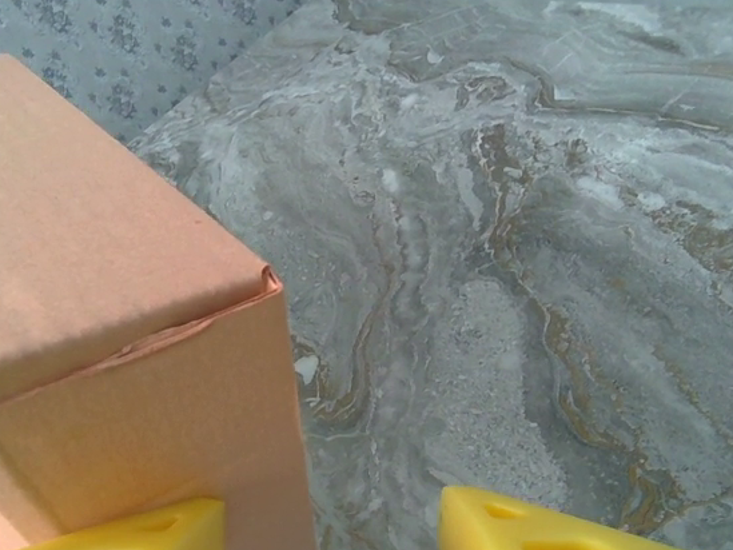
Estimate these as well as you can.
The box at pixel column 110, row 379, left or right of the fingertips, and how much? Should be 0.029 meters left.
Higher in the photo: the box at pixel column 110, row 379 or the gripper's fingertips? In the photo, the box at pixel column 110, row 379 appears higher than the gripper's fingertips.
